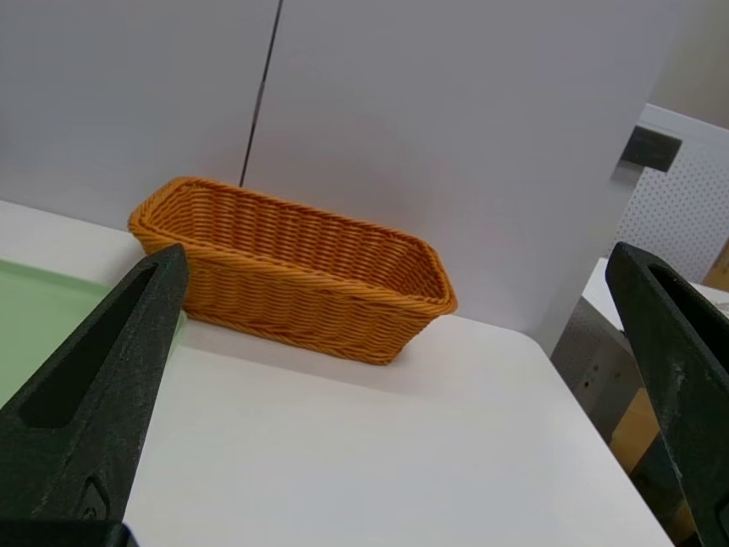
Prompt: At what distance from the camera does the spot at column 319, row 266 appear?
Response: I'd say 62.7 centimetres.

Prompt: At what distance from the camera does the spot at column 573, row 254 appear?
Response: I'd say 67.1 centimetres.

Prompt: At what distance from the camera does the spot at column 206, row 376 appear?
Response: I'd say 42.9 centimetres.

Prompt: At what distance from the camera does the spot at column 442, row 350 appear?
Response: I'd say 59.5 centimetres.

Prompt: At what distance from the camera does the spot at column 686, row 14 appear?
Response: I'd say 56.7 centimetres.

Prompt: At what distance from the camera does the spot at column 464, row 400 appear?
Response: I'd say 51.3 centimetres.

